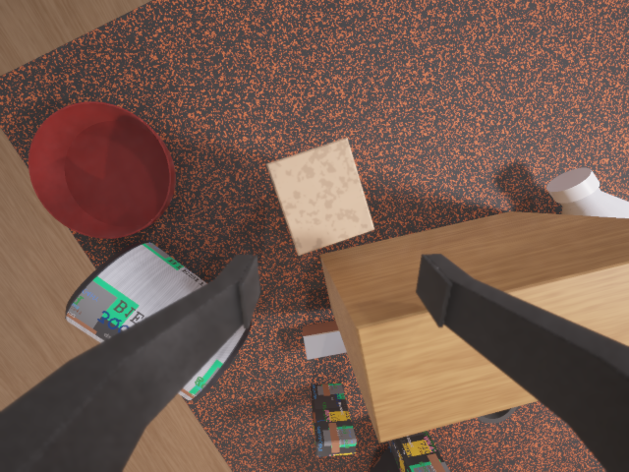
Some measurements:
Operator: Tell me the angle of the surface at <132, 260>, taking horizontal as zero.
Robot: 58°
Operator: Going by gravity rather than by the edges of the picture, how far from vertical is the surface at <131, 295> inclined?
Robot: 61°
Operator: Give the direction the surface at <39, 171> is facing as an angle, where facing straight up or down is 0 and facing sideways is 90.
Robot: 81°
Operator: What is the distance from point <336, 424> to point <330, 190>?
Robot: 8 inches
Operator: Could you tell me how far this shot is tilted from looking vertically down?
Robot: 9°
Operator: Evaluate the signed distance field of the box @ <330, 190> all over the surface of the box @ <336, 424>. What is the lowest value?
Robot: 6 inches
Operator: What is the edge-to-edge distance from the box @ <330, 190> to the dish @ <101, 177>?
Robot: 3 inches
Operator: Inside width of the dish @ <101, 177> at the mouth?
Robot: 4 inches
